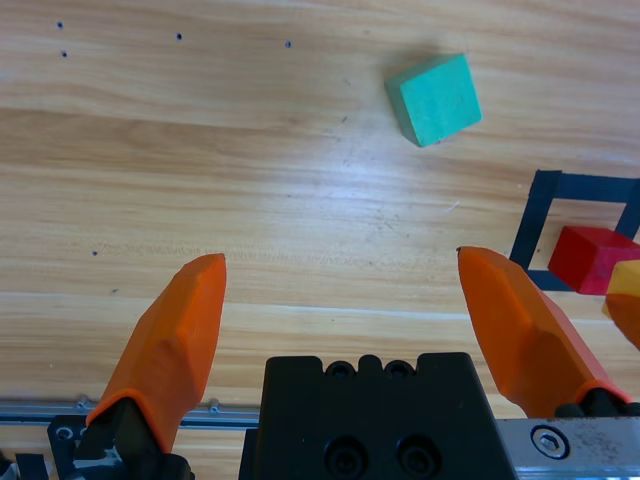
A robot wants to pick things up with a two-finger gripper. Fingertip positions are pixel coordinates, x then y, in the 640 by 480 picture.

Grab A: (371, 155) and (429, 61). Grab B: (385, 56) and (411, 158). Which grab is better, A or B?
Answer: B

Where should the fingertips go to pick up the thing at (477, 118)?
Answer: [[404, 48], [451, 140]]

